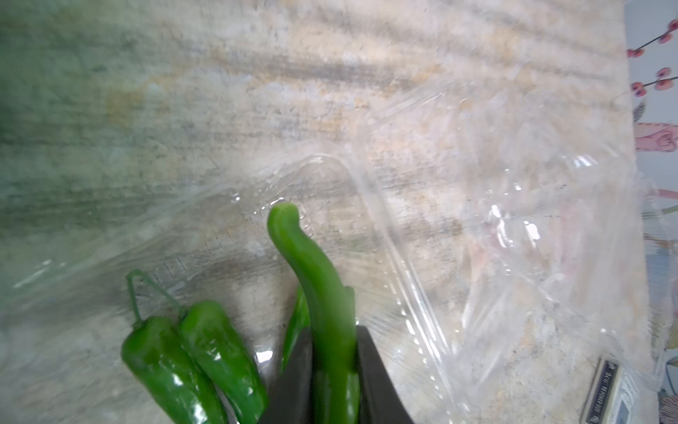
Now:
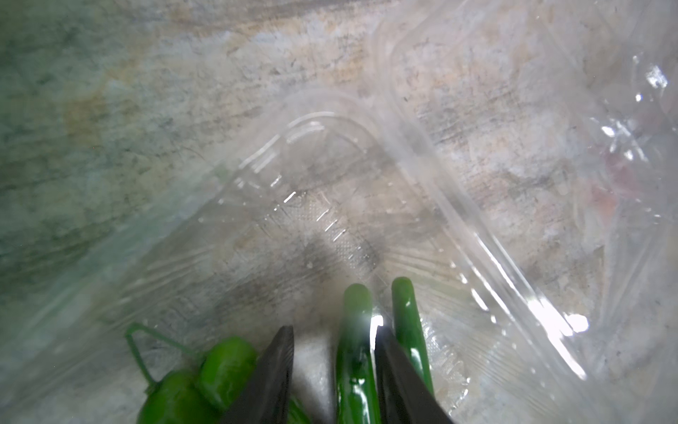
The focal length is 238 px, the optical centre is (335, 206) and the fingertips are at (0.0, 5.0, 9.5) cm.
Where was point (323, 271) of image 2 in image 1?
[284, 264]
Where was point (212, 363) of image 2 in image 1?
[191, 318]
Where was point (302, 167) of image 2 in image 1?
[284, 183]
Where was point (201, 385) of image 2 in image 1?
[181, 332]
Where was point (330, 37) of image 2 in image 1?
[321, 99]
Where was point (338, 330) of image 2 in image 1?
[287, 313]
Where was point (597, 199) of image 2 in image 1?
[477, 251]
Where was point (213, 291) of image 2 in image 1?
[193, 263]
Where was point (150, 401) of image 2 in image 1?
[135, 333]
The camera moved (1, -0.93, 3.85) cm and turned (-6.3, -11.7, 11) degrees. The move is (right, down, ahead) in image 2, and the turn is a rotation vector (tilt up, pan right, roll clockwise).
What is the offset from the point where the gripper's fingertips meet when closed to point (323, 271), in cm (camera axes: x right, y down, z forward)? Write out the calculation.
In image 1: (284, 264)
Lens distortion: small
With the camera's turn undone = (284, 264) rotated by (6.3, 11.7, -11) degrees = (343, 240)
Parallax in y = 240 − 271 = -31 px
Pixels from centre = 240 − 206 = 34 px
Depth = (focal length × move down − pixels from centre × move ahead) / parallax = (238 × (-0.93) − 34 × 3.85) / (-31) = (-221.34 − 130.9) / (-31) = -352.24 / (-31) = 11.4 cm
Right of the camera ≈ -0.6 cm
Down from the camera ≈ 2.9 cm
From the fingertips = (right, down, depth) − fingertips = (-0.6, 2.9, 11.4) − (0.0, 5.0, 9.5) = (-0.6, -2.1, 1.9) cm
Between the fingers? no
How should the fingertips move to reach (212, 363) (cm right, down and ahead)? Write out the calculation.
In image 1: (191, 318)
Lens distortion: small
With the camera's turn undone = (191, 318) rotated by (6.3, 11.7, -11) degrees = (273, 297)
Parallax in y = 297 − 363 = -66 px
Pixels from centre = 297 − 206 = 91 px
Depth = (focal length × move down − pixels from centre × move ahead) / parallax = (238 × (-0.93) − 91 × 3.85) / (-66) = (-221.34 − 350.35) / (-66) = -571.69 / (-66) = 8.7 cm
Right of the camera ≈ -4.5 cm
Down from the camera ≈ 5.3 cm
From the fingertips = (right, down, depth) − fingertips = (-4.5, 5.3, 8.7) − (0.0, 5.0, 9.5) = (-4.5, 0.3, -0.8) cm
Between the fingers? maybe
